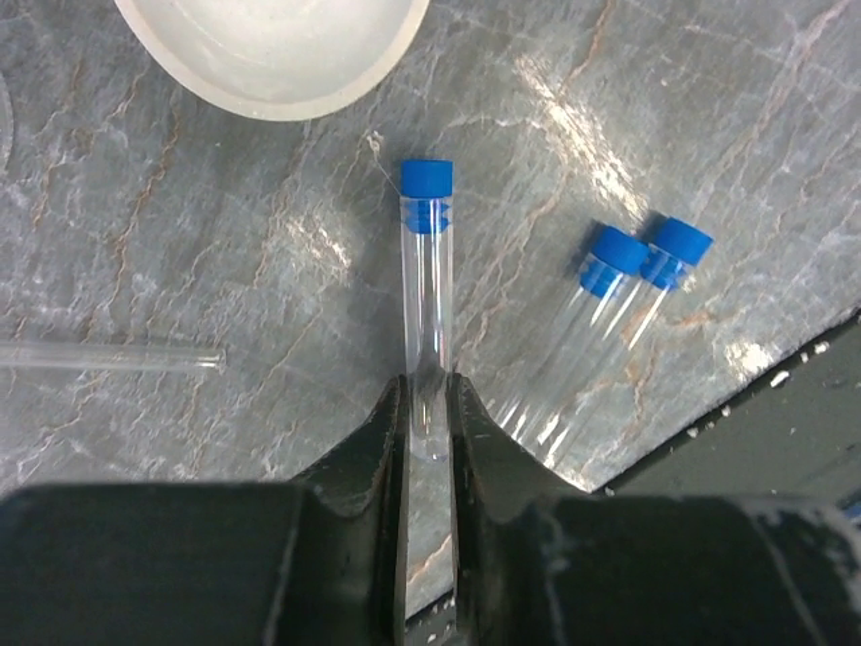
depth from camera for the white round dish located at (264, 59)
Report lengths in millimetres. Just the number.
109
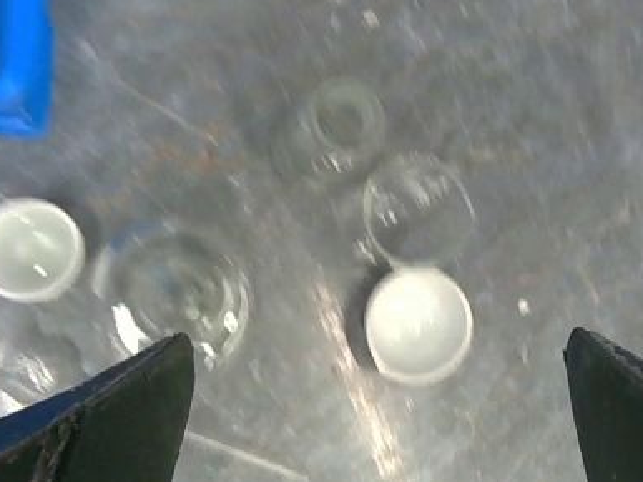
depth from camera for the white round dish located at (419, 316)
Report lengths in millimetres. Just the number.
381
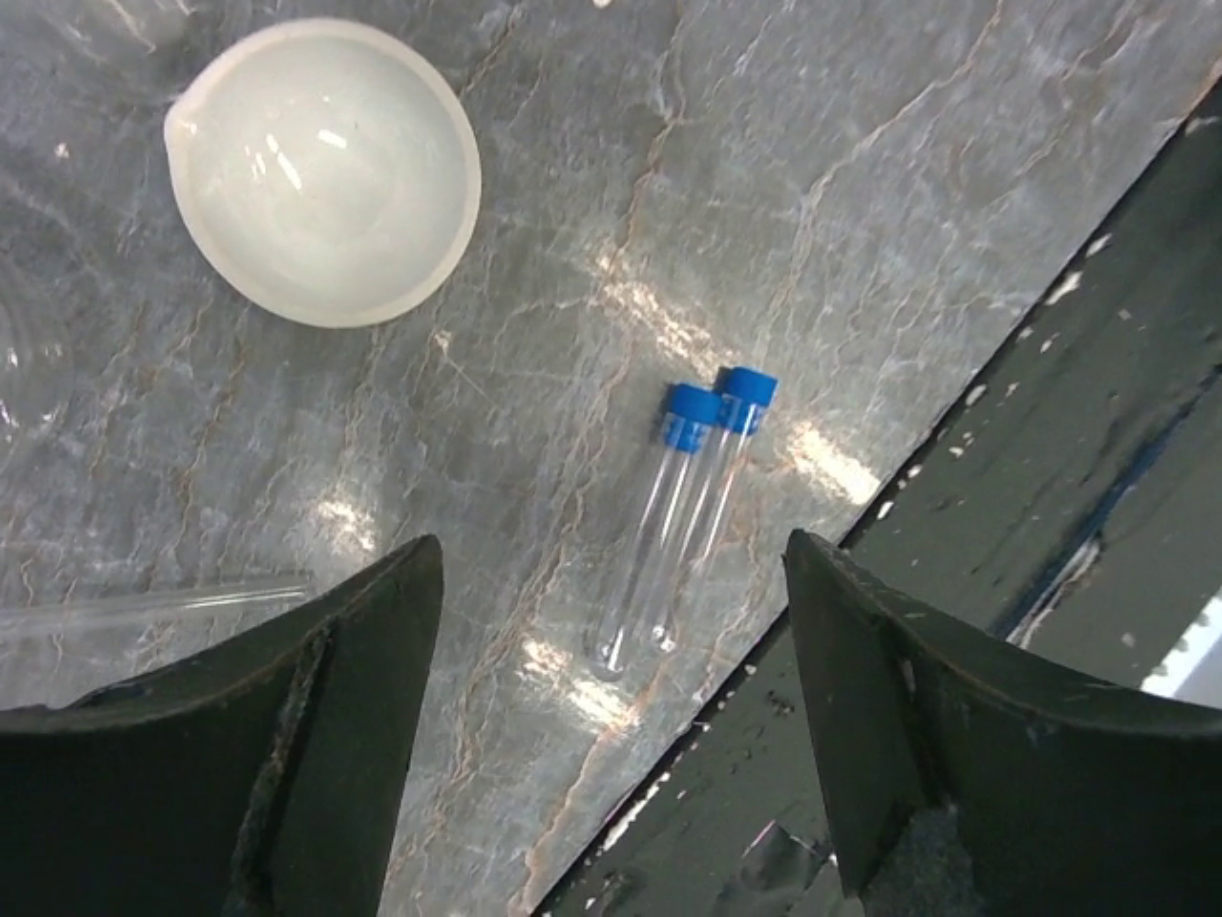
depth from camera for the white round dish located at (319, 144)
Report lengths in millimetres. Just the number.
169
